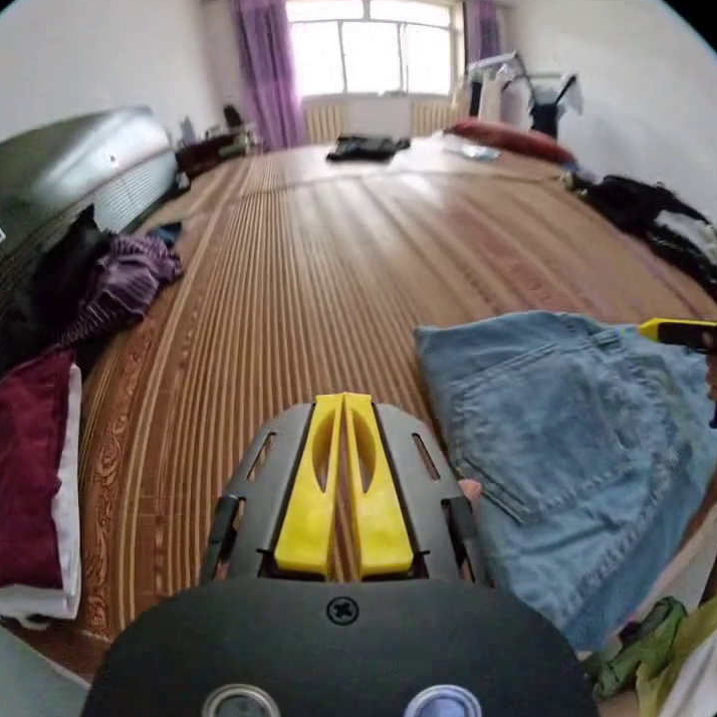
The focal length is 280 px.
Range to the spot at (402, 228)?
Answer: about 94.3 cm
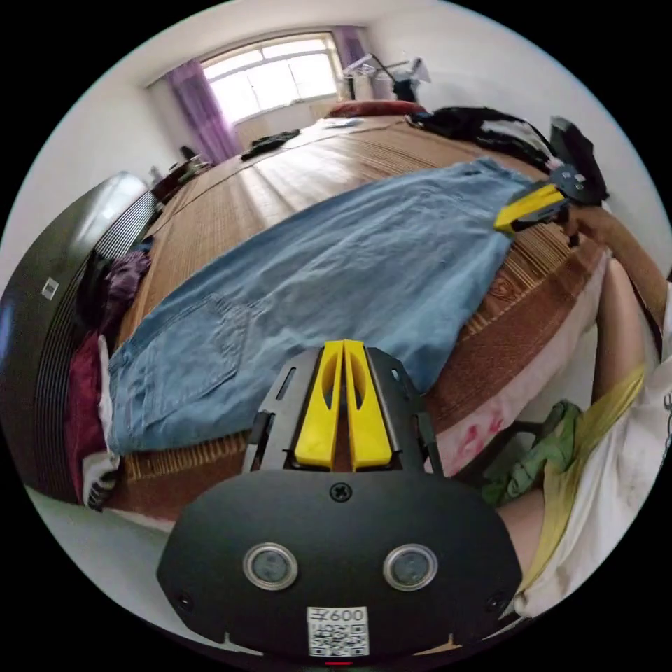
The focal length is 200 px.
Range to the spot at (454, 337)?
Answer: about 27.5 cm
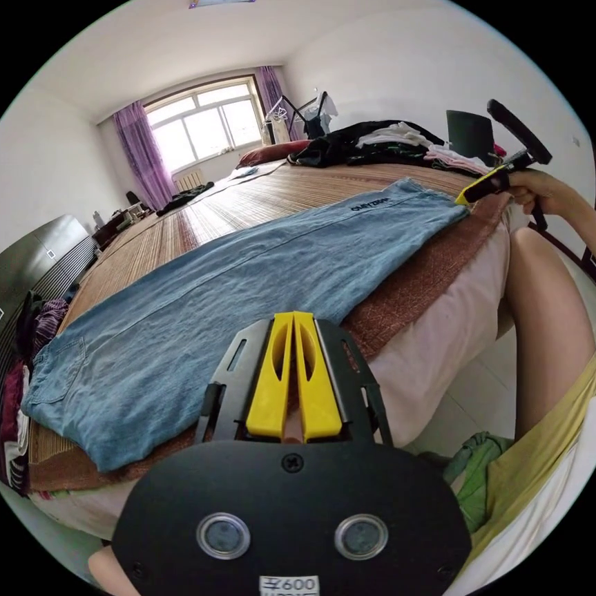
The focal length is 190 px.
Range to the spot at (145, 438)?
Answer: about 17.9 cm
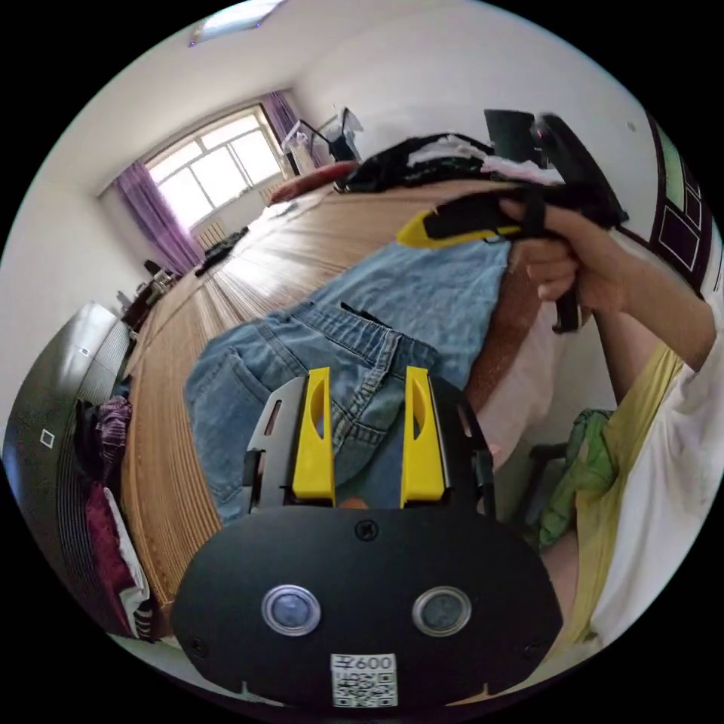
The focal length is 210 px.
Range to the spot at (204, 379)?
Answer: about 47.5 cm
